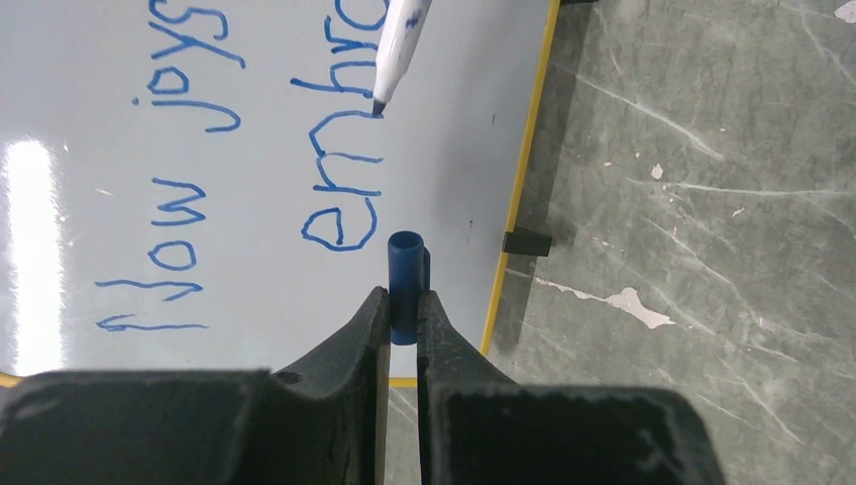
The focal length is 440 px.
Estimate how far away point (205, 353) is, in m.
0.238
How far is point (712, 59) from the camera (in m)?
0.236
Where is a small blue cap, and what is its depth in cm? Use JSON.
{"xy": [405, 278], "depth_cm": 13.2}
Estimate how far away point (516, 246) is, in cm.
26.8
